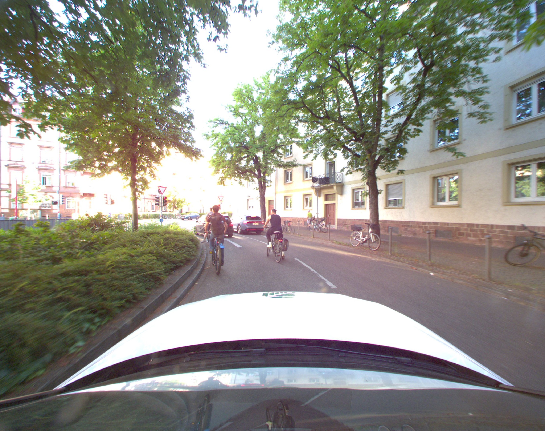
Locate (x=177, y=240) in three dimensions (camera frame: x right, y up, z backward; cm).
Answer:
(-296, -77, -614)

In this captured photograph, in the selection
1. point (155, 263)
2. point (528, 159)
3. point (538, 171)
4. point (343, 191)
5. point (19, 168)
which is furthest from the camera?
point (19, 168)

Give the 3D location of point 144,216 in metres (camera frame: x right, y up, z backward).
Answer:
(-27.29, -0.51, -42.33)

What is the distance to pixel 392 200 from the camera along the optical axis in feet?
44.7

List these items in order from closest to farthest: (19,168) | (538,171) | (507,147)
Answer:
(507,147) < (538,171) < (19,168)

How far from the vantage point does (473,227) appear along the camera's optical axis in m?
9.23

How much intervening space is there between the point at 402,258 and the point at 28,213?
50067 millimetres

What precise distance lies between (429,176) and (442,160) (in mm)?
973

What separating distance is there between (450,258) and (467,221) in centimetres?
452

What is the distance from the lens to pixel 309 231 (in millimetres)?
16603

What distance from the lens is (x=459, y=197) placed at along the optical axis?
9827 millimetres

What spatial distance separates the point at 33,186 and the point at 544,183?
5056 cm

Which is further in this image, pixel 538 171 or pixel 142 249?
pixel 538 171

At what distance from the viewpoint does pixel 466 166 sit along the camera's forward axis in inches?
377

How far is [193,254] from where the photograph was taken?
619 cm

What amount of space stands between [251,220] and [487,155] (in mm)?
13080

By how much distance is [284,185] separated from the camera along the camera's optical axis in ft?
79.0

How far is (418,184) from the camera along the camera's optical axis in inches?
465

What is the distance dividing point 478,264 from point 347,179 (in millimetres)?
12006

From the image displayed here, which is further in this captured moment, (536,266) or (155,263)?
(536,266)

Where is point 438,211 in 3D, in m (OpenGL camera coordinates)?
(8.57, 0.14, -10.74)

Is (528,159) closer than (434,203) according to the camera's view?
Yes

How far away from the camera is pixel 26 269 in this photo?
2.62 m
